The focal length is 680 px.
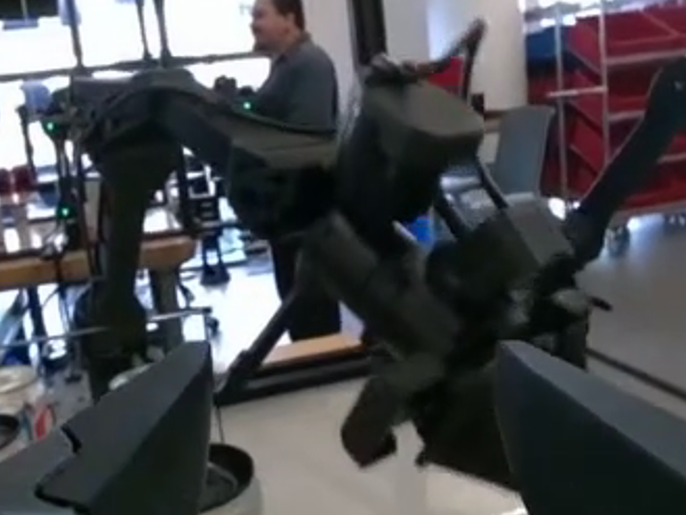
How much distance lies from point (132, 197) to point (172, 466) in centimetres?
57.2

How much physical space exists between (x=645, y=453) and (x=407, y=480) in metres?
0.590

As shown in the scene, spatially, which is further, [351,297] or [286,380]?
[286,380]

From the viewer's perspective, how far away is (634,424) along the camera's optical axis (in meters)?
0.078

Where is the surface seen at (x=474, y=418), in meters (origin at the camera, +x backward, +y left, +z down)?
(-0.310, -0.058, 0.072)

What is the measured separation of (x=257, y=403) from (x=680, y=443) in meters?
0.786

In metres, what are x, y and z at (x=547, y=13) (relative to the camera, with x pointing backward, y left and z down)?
(-4.151, -1.221, -1.471)

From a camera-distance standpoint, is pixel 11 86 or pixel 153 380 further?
pixel 11 86

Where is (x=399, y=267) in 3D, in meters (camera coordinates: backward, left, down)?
(-0.369, -0.029, 0.006)

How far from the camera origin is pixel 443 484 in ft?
2.032

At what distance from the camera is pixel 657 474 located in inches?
2.68

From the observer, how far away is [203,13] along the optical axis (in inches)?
147.77

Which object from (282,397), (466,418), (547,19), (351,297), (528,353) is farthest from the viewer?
(547,19)

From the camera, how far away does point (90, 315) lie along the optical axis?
2.310 ft

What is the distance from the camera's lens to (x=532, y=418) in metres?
0.093

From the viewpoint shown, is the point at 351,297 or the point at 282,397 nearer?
the point at 351,297

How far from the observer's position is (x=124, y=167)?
1.961 feet

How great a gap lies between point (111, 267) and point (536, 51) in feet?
13.241

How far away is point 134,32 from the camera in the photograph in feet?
11.835

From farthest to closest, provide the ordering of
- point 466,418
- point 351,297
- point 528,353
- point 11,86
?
point 11,86
point 351,297
point 466,418
point 528,353

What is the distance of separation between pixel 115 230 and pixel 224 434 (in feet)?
0.867

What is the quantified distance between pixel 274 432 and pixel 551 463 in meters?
0.687

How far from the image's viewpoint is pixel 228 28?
12.472ft
